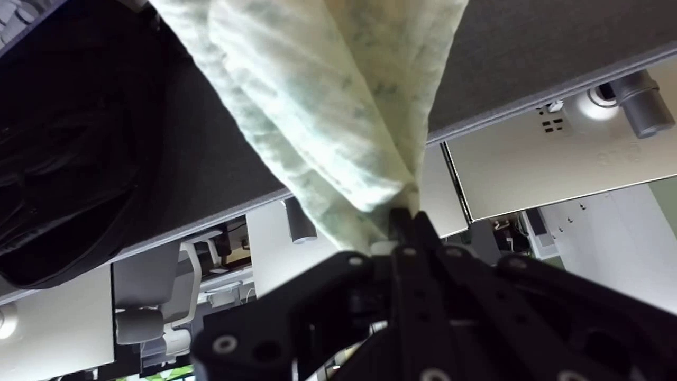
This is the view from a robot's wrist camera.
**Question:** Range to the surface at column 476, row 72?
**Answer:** 51.5 cm

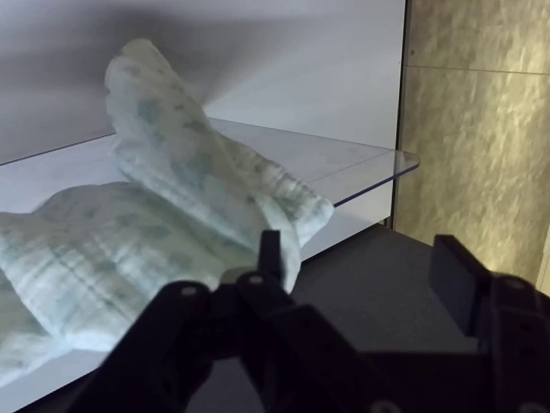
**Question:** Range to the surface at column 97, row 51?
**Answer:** 52.7 cm

